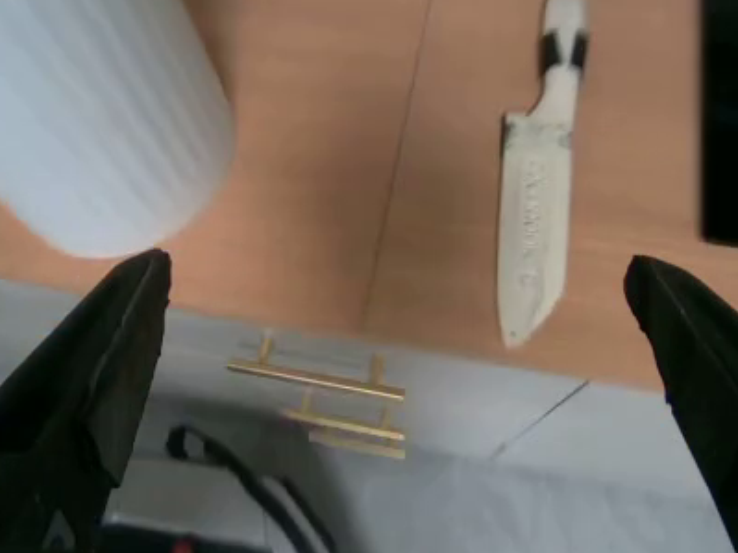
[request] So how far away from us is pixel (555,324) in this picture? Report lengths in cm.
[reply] Around 34.8 centimeters.
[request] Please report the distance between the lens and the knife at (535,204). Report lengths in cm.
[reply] 36.5 centimeters from the camera.
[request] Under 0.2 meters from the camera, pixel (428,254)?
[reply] No
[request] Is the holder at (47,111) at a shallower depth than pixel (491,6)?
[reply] Yes
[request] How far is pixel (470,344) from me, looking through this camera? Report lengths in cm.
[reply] Somewhere near 34.6 centimeters.
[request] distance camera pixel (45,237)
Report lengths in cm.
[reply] Looks like 36.5 centimeters.
